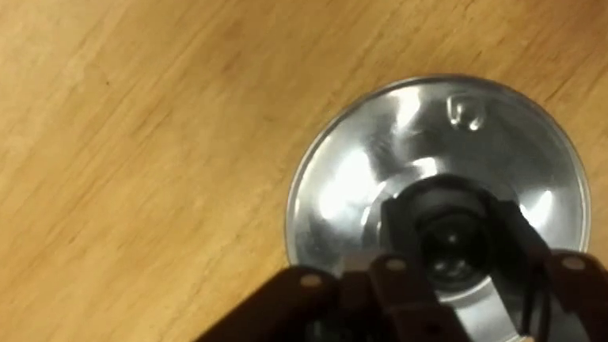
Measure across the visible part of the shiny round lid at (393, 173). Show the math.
Actual size: about 8.8 cm
Edge pixels: (293, 183), (577, 156)
Size in the image = sqrt((577 - 293)^2 + (183 - 156)^2) = 285 px
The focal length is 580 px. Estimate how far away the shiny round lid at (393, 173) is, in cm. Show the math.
Distance from the camera = focal length * actual size / size in the image = 580 * 8.8 / 285 = 17.9 cm
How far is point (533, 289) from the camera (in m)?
0.14
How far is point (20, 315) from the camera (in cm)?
24.3
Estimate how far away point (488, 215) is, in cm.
16.8
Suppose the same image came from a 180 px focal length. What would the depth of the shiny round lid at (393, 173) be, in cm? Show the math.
Distance from the camera = focal length * actual size / size in the image = 180 * 8.8 / 285 = 5.6 cm
